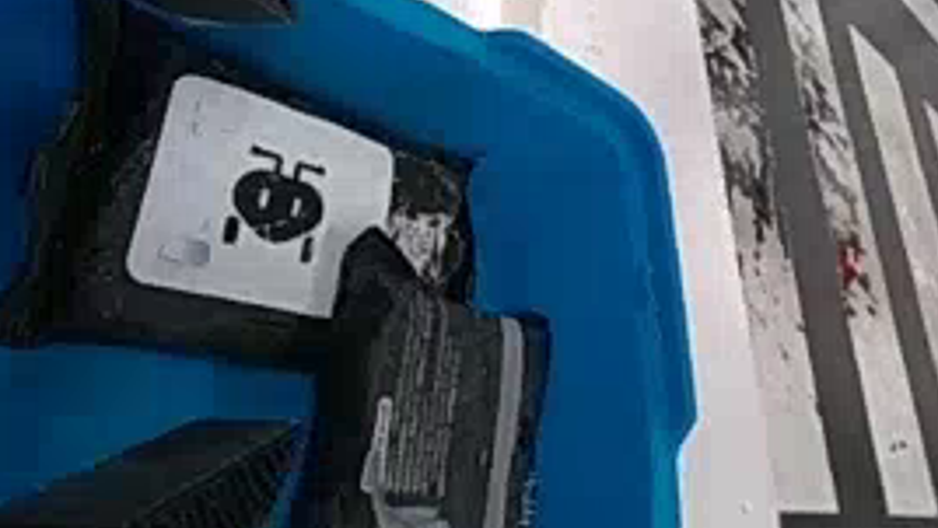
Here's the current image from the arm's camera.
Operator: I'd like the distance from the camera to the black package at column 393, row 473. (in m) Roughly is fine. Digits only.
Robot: 0.20
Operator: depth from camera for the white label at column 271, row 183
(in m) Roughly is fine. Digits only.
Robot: 0.21
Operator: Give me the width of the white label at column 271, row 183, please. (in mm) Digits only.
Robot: 58
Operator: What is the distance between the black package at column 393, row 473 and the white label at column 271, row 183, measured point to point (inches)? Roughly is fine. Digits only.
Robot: 3
